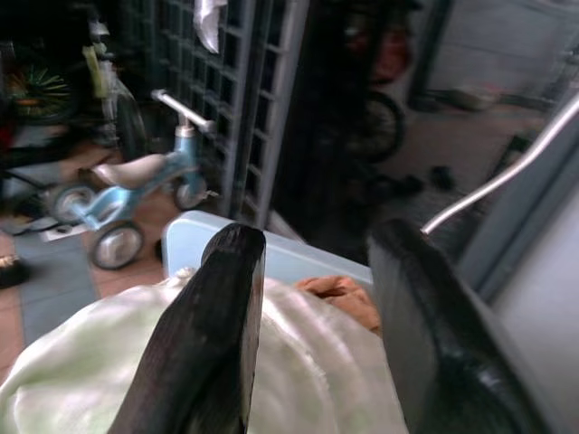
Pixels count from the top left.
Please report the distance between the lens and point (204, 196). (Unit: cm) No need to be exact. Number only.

132

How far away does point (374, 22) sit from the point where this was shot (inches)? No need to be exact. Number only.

35

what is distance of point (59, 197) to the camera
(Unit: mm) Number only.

1350

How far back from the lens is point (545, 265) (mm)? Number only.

574

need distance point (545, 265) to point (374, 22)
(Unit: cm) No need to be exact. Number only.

65

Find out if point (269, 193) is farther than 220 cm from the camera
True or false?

False.

